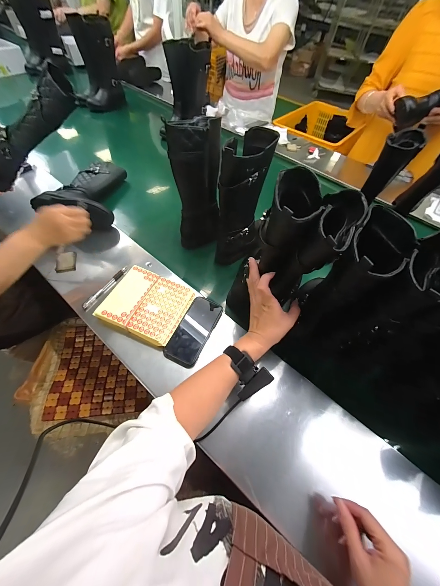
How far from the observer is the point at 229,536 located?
21.6cm

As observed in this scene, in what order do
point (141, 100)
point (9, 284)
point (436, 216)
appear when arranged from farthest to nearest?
point (141, 100) → point (436, 216) → point (9, 284)

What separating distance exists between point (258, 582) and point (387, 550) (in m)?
0.23

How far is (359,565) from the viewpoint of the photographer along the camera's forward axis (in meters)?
0.29

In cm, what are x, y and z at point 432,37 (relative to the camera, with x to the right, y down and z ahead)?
(72.3, -87.1, 73.1)

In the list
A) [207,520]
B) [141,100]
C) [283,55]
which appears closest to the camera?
[207,520]

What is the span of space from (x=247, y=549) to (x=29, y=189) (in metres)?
1.31

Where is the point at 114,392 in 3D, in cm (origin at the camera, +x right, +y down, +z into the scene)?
(-32.2, 30.4, 65.2)

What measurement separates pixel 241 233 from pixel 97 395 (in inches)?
25.42

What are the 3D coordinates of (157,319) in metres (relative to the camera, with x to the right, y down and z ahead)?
(-0.144, 0.061, 0.499)

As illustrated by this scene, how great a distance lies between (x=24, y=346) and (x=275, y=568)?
0.90 metres

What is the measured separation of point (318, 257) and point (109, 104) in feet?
5.15

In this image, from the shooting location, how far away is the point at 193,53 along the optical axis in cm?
86.0

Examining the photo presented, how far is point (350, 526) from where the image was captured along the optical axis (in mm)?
316

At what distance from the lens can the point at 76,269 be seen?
59.1cm

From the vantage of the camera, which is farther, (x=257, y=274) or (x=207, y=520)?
(x=257, y=274)

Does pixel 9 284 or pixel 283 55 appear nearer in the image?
pixel 9 284

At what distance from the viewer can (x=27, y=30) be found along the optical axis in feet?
4.54

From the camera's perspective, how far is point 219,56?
2001mm

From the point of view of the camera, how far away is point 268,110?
121.0 cm

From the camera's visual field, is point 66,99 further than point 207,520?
Yes

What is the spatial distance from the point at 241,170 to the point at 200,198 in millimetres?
175

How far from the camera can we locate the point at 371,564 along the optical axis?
0.934 ft
